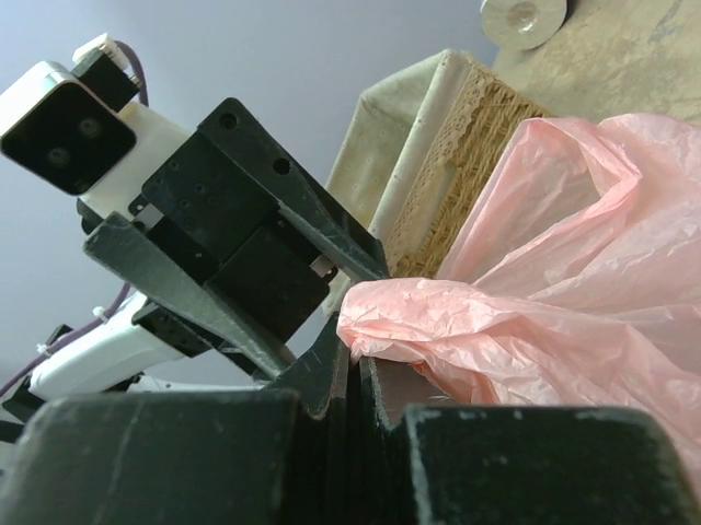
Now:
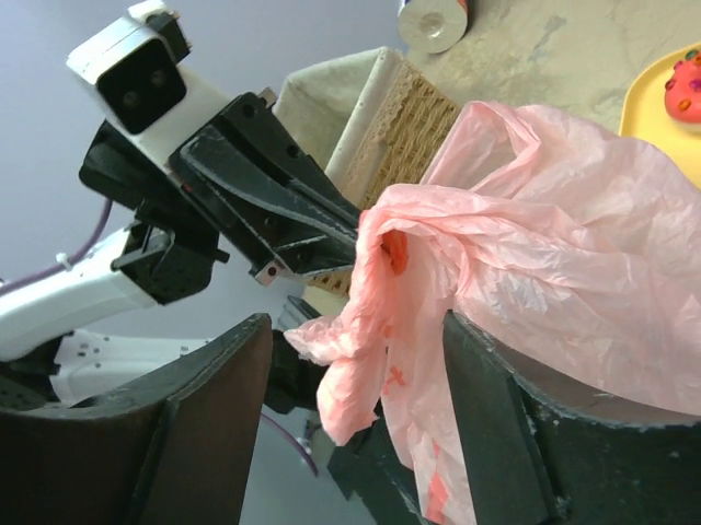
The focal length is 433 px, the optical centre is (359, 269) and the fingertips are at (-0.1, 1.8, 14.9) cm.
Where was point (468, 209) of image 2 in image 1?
[462, 325]
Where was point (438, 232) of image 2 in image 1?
[429, 355]
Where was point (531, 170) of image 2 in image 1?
[627, 216]
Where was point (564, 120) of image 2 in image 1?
[679, 136]
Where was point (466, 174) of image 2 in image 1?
[526, 222]
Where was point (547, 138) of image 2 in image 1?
[652, 165]
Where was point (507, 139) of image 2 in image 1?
[587, 170]
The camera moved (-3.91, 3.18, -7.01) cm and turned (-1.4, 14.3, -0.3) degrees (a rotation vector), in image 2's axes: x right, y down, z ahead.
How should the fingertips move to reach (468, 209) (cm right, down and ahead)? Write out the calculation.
In image 1: (462, 325)
Lens distortion: small
Corrected for the turn = (462, 325) rotated by (1.4, -14.3, 0.3) degrees = (352, 313)
Disparity in x = 352 - 468 = -116 px
Pixels from centre = 352 - 359 = -7 px
Depth = (focal length * move right - pixels from centre * move ahead) / disparity = (433 * (-3.91) - (-7) * (-7.01)) / (-116) = (-1693.03 - 49.07) / (-116) = -1742.1 / (-116) = 15.0 cm
Right of the camera = (x - centre x) * depth / focal length = (468 - 359) * 15.0 / 433 = 3.8 cm
Down from the camera = (y - centre y) * depth / focal length = (209 - 269) * 15.0 / 433 = -2.1 cm
Offset = (right, down, depth) - fingertips = (3.8, -2.1, 15.0) - (-0.1, 1.8, 14.9) = (3.9, -3.9, 0.1) cm
Is that point where the fingertips would close? no
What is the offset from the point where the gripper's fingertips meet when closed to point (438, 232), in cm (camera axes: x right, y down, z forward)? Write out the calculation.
In image 1: (429, 355)
Lens distortion: small
Corrected for the turn = (429, 355) rotated by (1.4, -14.3, 0.3) degrees = (320, 343)
Disparity in x = 320 - 438 = -118 px
Pixels from centre = 320 - 359 = -39 px
Depth = (focal length * move right - pixels from centre * move ahead) / disparity = (433 * (-3.91) - (-39) * (-7.01)) / (-118) = (-1693.03 - 273.39) / (-118) = -1966.42 / (-118) = 16.7 cm
Right of the camera = (x - centre x) * depth / focal length = (438 - 359) * 16.7 / 433 = 3.0 cm
Down from the camera = (y - centre y) * depth / focal length = (232 - 269) * 16.7 / 433 = -1.4 cm
Offset = (right, down, depth) - fingertips = (3.0, -1.4, 16.7) - (-0.1, 1.8, 14.9) = (3.1, -3.2, 1.8) cm
Is that point where the fingertips would close? no
